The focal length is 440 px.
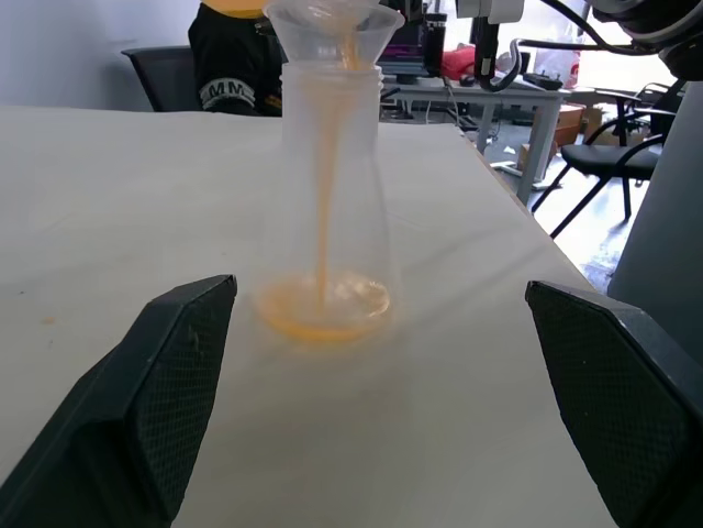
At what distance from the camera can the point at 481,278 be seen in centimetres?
30.4

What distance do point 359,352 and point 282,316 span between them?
5.1 cm

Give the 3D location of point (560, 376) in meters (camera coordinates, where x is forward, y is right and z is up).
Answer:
(0.089, 0.043, -0.023)

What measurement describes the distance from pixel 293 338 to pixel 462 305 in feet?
0.35

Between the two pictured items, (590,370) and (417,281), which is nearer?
(590,370)

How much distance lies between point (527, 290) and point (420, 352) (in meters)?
0.13

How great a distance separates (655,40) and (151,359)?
409 mm

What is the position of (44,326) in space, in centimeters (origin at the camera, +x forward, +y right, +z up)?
(23.6, -17.0, -3.4)

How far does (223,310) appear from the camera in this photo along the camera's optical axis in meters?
0.09

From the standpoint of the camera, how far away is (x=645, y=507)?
0.06m

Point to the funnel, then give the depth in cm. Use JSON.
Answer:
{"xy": [333, 26], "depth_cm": 16.3}

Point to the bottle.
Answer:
(324, 209)

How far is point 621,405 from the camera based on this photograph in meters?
0.07

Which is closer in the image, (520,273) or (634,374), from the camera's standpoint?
(634,374)

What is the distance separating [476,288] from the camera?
291 mm

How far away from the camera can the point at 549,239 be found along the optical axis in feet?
1.21

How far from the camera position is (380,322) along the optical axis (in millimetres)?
250

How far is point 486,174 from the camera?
516mm
